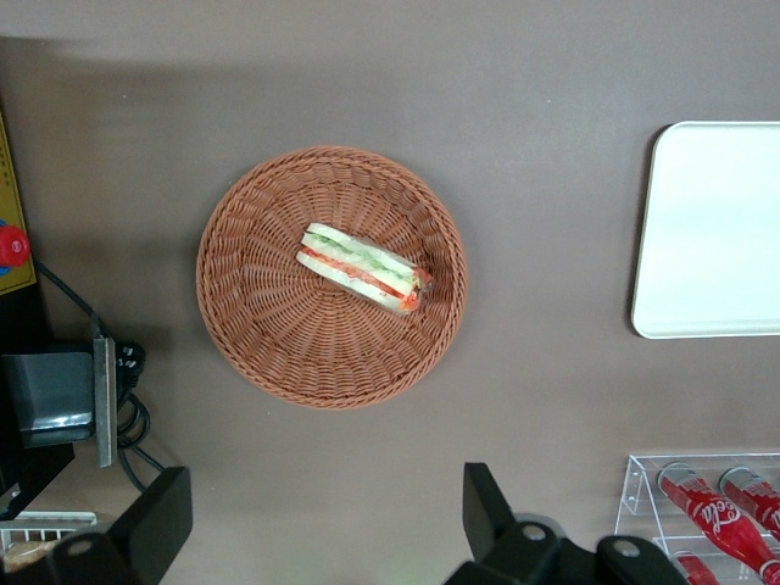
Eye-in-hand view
If someone claimed the round woven basket at (244, 317) is larger than the triangular sandwich, would they be in error?
no
Which of the triangular sandwich or the round woven basket at (244, 317) would need the larger backdrop to be photographed in full?
the round woven basket
